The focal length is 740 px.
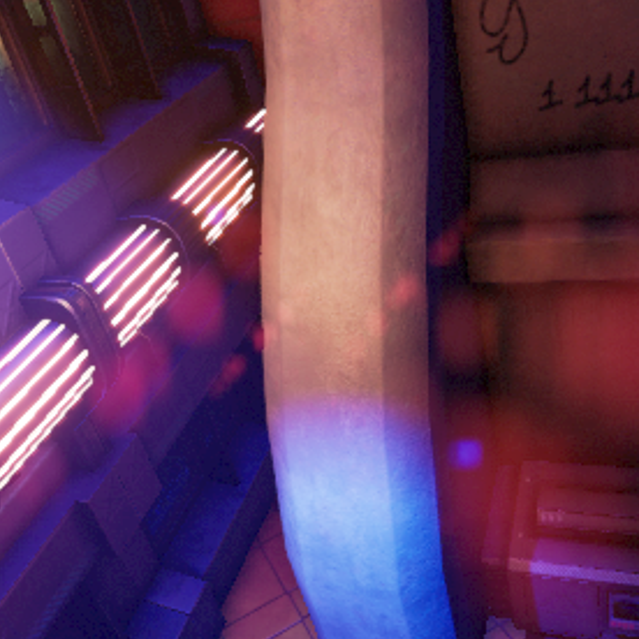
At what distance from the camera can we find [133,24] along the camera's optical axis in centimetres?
759

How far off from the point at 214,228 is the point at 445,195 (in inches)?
104

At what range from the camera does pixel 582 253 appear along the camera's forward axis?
661cm

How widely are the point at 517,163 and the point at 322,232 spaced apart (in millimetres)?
3067

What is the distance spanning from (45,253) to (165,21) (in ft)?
13.8

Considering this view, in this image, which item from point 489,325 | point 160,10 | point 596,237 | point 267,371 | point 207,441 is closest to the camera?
point 267,371

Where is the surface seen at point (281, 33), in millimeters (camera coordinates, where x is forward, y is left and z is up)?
(4874, 250, 1886)

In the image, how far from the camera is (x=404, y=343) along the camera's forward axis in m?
4.65

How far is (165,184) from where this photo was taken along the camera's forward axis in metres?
7.85

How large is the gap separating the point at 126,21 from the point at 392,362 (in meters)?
5.85

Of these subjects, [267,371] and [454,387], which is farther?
[454,387]

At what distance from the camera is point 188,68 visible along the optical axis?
8.83m

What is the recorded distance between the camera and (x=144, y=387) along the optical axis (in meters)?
7.82

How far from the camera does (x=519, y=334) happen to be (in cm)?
766

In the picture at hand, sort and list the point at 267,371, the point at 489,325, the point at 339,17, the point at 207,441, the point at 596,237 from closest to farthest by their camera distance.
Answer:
the point at 339,17 < the point at 267,371 < the point at 596,237 < the point at 489,325 < the point at 207,441

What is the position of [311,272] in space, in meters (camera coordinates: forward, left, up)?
(4.75, 0.05, 0.31)

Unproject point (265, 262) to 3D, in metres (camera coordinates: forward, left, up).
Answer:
(5.04, 0.37, 0.39)

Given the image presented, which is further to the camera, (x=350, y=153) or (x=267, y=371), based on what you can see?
(x=267, y=371)

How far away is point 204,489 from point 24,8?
588 cm

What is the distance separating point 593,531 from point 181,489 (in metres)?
4.96

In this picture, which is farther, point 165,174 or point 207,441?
point 207,441

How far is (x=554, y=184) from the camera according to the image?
6.84 m

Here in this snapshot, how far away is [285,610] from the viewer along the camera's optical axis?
8711 millimetres
